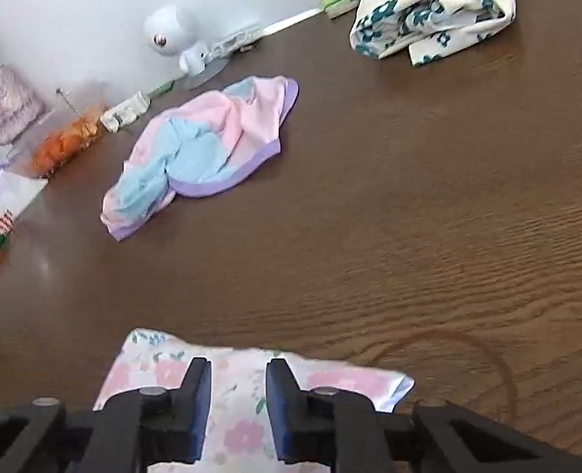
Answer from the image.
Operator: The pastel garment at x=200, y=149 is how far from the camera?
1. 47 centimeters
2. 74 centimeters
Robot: 1
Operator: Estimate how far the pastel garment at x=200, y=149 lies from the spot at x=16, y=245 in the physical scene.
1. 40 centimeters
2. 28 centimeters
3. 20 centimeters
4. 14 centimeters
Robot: 1
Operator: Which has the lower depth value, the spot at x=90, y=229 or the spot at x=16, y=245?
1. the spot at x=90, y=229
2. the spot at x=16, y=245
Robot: 1
